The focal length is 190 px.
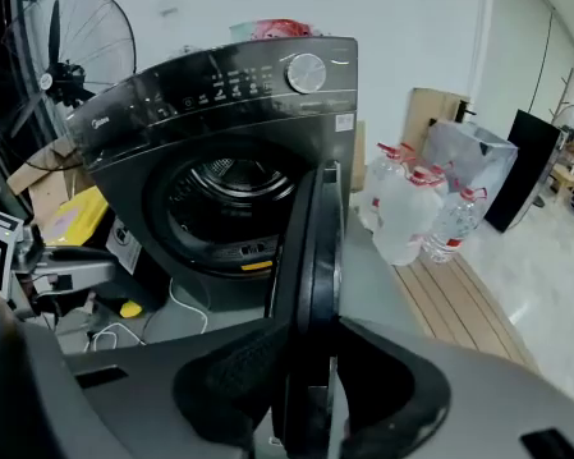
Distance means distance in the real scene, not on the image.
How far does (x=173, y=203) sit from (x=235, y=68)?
326 mm

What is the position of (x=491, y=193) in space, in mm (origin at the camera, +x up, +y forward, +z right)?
(233, 853, 1344)

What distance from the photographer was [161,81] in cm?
24.1

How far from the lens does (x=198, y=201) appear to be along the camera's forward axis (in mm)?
472

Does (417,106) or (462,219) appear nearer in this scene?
(462,219)

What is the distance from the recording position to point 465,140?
800mm

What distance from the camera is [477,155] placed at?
2.431 feet

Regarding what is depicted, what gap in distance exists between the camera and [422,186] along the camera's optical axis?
0.658 m

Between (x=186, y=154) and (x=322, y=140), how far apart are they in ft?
0.865

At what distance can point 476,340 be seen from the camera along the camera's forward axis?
628 millimetres

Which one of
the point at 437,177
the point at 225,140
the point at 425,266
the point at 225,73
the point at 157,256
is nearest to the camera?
the point at 225,73

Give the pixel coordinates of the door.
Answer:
(311, 279)

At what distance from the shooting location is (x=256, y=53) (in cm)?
23.6

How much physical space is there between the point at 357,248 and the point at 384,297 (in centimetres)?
29.6

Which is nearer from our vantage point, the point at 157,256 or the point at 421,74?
the point at 157,256

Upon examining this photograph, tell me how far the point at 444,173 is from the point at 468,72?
34.07 inches

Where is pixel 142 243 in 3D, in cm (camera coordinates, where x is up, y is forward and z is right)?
(-4.1, 48.8, -40.5)

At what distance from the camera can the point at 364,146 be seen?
1.165 m
